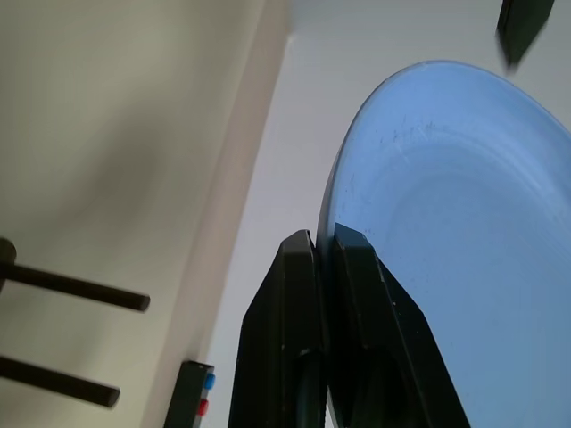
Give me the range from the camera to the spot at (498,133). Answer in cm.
approximately 17.2 centimeters
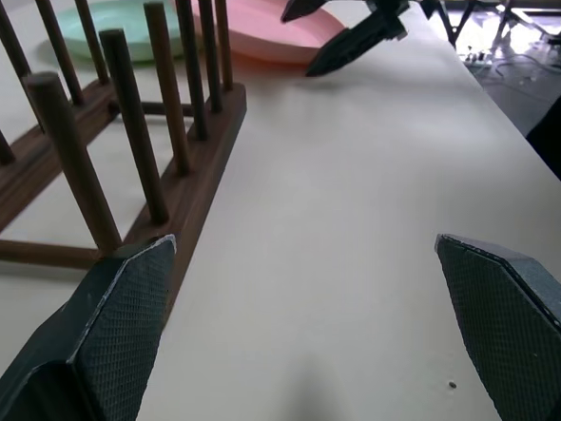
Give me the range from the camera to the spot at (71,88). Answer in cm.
approximately 26.4 centimeters
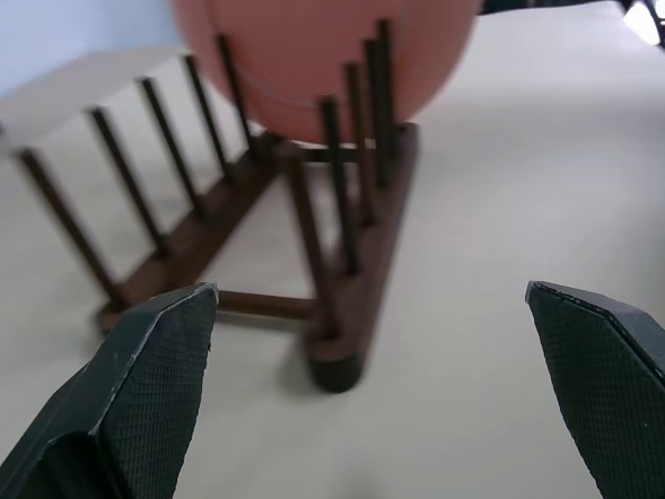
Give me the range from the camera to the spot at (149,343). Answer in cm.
approximately 7.0 centimeters
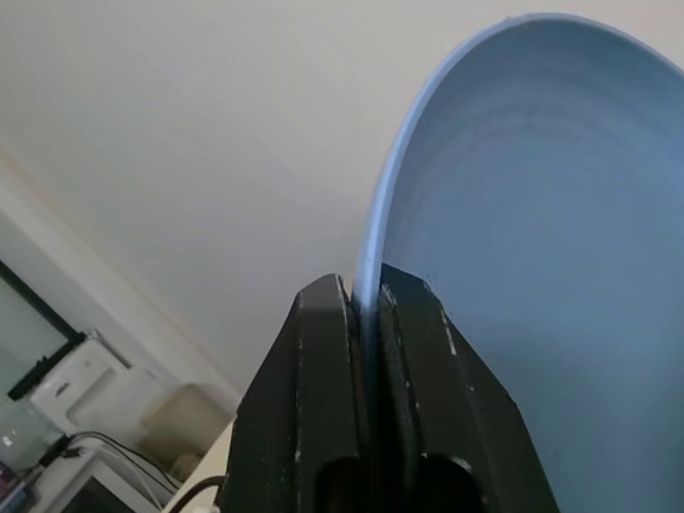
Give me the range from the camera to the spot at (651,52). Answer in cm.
approximately 16.5 centimeters
